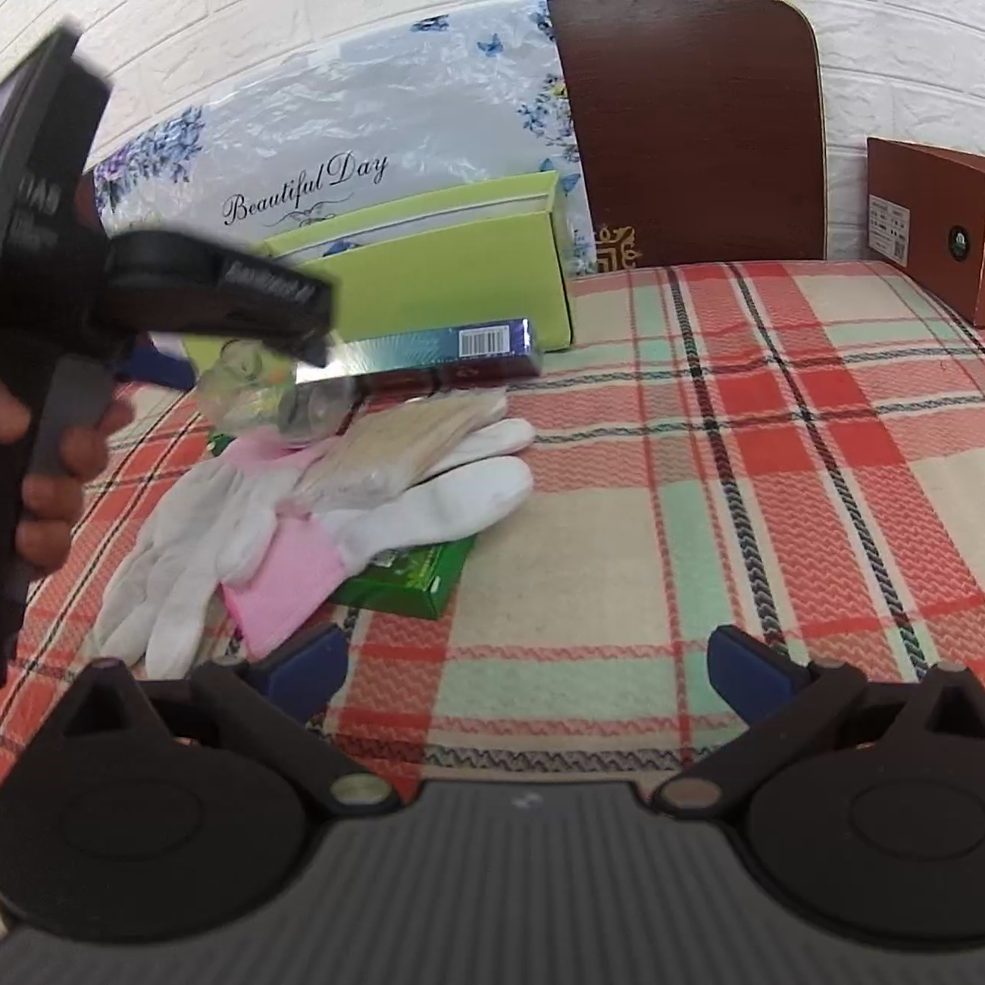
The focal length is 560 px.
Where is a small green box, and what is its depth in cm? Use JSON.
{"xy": [411, 576], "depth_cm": 19.5}
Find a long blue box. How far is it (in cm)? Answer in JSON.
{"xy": [441, 353], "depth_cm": 30.0}
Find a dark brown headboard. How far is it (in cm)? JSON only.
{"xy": [691, 129], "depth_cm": 36.5}
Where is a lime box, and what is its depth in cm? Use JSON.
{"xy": [433, 258], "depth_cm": 29.9}
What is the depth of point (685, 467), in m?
0.24
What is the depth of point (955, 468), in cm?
20.7
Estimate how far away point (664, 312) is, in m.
0.36
